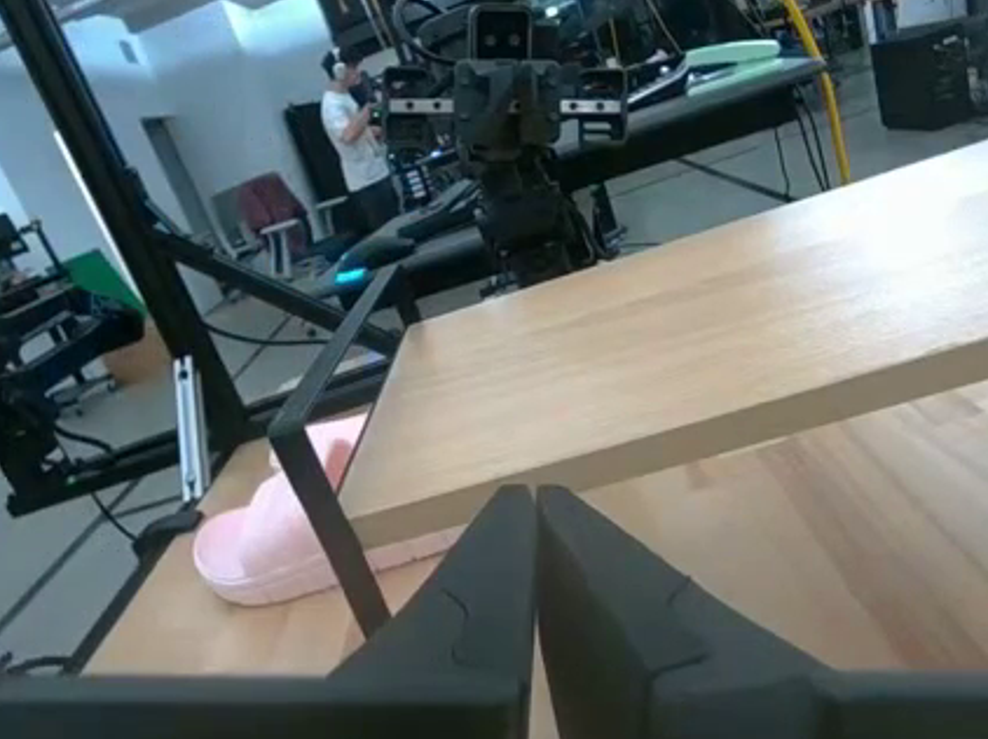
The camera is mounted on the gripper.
Reaching the pale pink slide at 258,557 means the fingers travel 15 cm left, 22 cm down and 32 cm forward.
